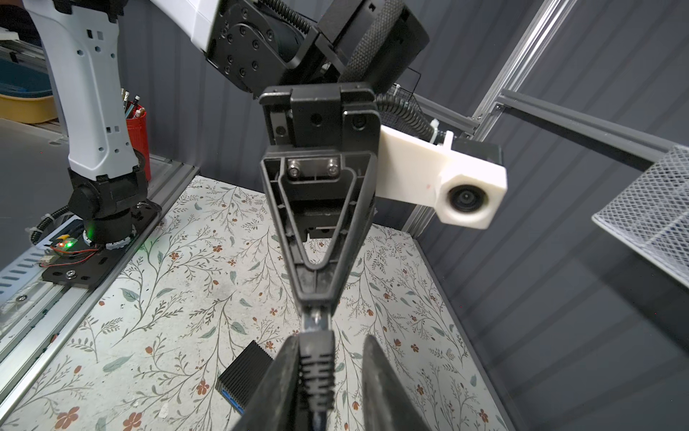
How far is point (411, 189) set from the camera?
15.6 cm

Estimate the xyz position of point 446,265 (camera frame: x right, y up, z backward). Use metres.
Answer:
(0.342, -0.158, -0.722)

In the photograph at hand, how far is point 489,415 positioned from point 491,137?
0.610m

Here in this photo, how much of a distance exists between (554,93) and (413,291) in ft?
1.750

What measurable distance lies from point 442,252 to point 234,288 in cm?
60.3

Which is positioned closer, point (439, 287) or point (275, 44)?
point (275, 44)

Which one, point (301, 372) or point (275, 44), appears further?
point (275, 44)

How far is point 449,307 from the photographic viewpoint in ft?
2.115

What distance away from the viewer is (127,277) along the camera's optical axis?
15.86 inches

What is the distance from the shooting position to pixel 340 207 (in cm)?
14.6

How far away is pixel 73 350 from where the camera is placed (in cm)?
31.1

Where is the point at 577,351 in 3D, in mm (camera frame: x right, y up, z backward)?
(414, -223, -406)

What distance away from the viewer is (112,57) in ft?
1.017

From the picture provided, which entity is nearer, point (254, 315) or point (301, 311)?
point (301, 311)

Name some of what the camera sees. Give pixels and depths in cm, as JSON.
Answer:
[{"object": "plug", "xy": [316, 367], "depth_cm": 8.1}]

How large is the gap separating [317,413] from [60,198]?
2.162 ft

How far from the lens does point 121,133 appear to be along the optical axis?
13.81 inches

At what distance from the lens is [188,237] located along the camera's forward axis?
0.510 m
